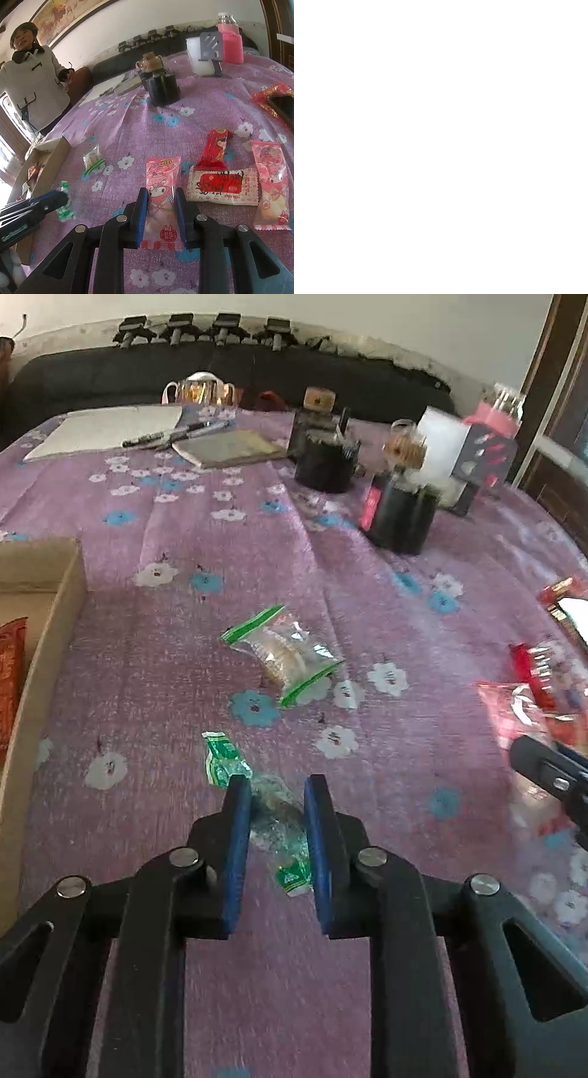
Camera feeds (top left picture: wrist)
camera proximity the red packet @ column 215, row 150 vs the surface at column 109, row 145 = The red packet @ column 215, row 150.
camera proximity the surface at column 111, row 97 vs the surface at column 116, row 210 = The surface at column 116, row 210.
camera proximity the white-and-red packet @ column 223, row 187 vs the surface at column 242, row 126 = The white-and-red packet @ column 223, row 187.
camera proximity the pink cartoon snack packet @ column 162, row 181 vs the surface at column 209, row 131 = The pink cartoon snack packet @ column 162, row 181.
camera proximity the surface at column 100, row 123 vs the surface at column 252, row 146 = The surface at column 252, row 146.
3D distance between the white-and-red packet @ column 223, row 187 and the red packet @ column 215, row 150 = 4.4cm.
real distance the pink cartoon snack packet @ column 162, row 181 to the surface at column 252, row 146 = 9.9cm.
